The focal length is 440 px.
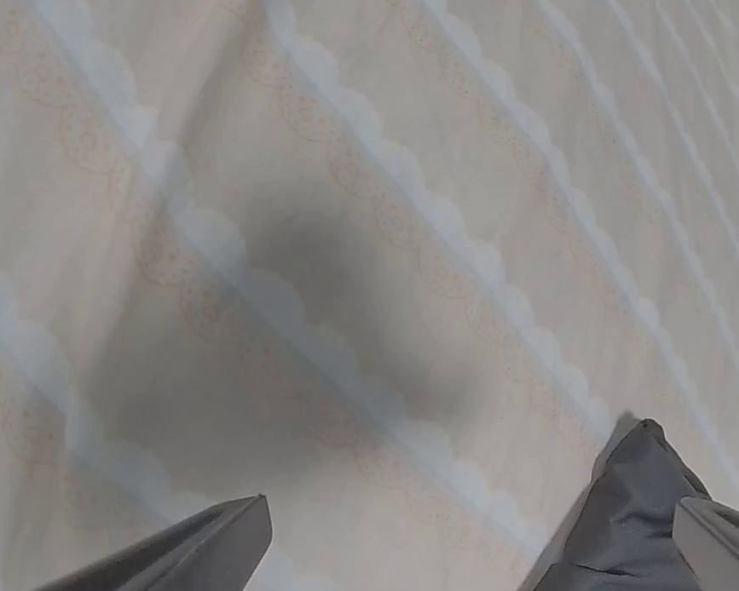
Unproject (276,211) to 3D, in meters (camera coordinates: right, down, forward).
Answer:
(-0.034, -0.030, 0.163)

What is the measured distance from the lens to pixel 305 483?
0.528 ft

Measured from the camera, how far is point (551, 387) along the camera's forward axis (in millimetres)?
209

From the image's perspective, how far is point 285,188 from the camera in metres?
0.17

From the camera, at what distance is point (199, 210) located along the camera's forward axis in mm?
153

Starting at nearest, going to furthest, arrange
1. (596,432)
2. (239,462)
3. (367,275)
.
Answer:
(239,462) → (367,275) → (596,432)

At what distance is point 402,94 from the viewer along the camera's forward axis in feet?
0.61

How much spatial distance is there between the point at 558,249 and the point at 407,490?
140 mm

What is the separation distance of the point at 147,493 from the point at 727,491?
0.43 meters

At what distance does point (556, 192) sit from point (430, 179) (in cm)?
7.7

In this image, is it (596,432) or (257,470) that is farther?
(596,432)

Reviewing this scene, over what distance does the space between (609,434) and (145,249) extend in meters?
0.25

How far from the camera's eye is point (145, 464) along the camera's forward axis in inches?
5.52

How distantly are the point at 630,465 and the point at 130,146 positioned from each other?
0.27 m

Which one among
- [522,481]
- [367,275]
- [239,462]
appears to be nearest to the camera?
[239,462]

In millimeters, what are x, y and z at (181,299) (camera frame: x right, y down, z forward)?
(-64, 1, 149)

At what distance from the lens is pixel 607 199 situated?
9.18 inches

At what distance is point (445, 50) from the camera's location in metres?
0.19

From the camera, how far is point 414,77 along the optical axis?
187mm

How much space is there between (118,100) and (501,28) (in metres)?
0.19

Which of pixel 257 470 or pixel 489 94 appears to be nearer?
pixel 257 470

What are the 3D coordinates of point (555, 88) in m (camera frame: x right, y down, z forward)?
(0.101, -0.119, 0.221)
